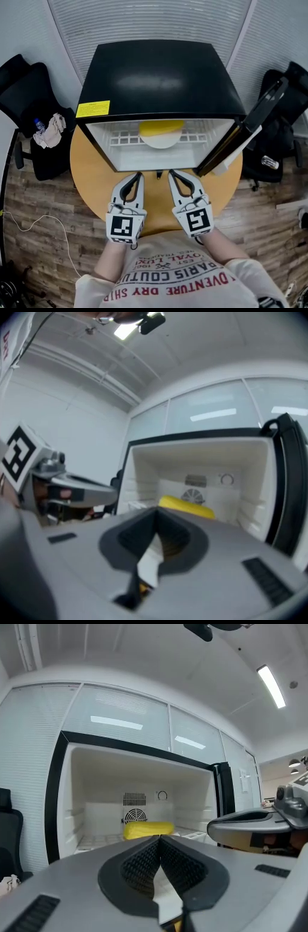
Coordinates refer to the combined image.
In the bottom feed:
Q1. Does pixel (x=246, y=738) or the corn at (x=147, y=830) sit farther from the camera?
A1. Pixel (x=246, y=738) lies farther out.

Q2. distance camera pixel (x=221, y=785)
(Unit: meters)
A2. Roughly 0.286 meters.

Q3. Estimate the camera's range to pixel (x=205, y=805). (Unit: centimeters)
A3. It's 30.9 centimeters away.

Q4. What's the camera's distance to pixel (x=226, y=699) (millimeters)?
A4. Its depth is about 1639 millimeters.

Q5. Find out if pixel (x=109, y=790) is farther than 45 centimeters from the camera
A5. No

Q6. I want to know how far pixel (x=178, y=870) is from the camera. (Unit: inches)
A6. Pixel (x=178, y=870) sits about 2.8 inches away.

